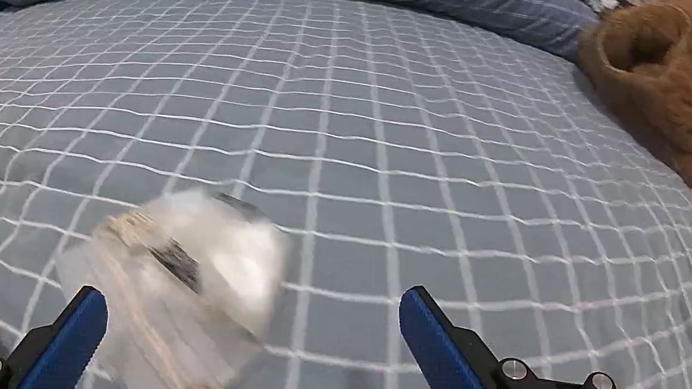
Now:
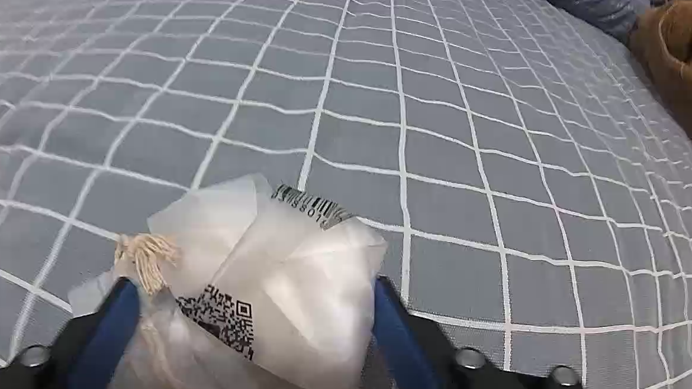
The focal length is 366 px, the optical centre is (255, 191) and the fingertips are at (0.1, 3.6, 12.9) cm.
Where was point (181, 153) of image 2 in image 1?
[150, 186]
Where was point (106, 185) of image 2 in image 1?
[94, 207]
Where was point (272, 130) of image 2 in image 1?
[218, 167]
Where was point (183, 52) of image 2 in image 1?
[152, 108]
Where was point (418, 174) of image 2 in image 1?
[327, 193]
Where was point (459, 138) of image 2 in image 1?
[369, 164]
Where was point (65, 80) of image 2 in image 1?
[59, 130]
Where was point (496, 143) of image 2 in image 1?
[404, 166]
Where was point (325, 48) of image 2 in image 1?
[266, 100]
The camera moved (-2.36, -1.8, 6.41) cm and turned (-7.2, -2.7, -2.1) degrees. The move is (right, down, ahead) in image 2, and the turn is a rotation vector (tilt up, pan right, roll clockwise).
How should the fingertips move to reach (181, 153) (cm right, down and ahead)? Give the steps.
In image 1: (150, 186)
Lens distortion: too large to triangulate
Estimated depth ≈ 18.2 cm
Right of the camera ≈ -3.8 cm
Down from the camera ≈ -2.0 cm
From the fingertips = (right, down, depth) − fingertips = (-3.8, -2.0, 18.2) − (0.1, 3.6, 12.9) = (-3.9, -5.6, 5.3) cm
Between the fingers? no
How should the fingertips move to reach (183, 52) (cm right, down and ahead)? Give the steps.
In image 1: (152, 108)
Lens distortion: too large to triangulate
Estimated depth ≈ 25.2 cm
Right of the camera ≈ -5.4 cm
Down from the camera ≈ -10.3 cm
From the fingertips = (right, down, depth) − fingertips = (-5.4, -10.3, 25.2) − (0.1, 3.6, 12.9) = (-5.5, -13.9, 12.3) cm
Between the fingers? no
